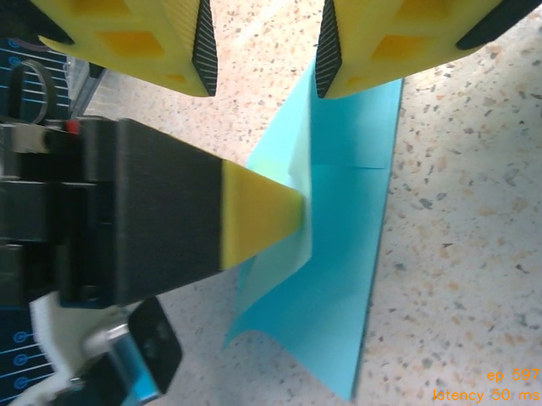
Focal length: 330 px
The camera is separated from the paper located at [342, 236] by 147 millimetres.
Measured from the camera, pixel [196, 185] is 102 millimetres away.
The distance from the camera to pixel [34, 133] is 106 millimetres.
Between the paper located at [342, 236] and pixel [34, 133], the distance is 122 millimetres.
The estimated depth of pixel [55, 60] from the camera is 611 millimetres.
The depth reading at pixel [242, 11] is 205 millimetres.
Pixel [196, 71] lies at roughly 72 millimetres from the camera.
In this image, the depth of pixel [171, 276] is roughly 103 millimetres.
